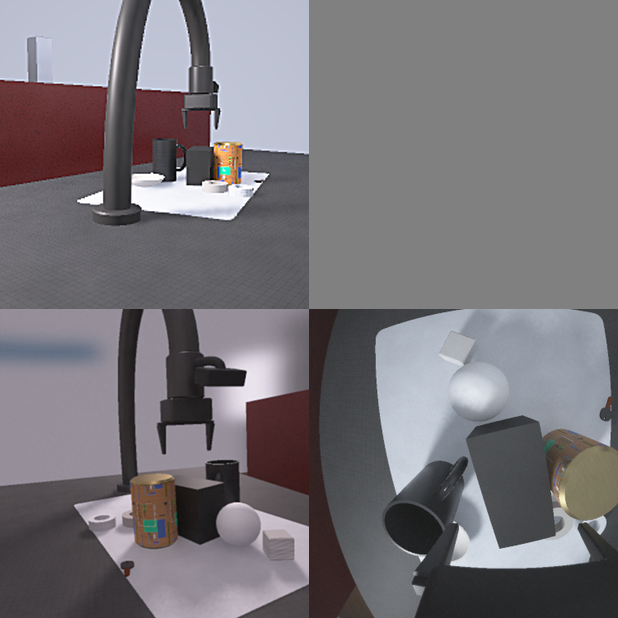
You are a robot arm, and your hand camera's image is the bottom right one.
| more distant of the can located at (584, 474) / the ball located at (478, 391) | ball |
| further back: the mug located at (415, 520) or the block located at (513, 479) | mug |
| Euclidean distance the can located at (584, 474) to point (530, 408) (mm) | 124 |
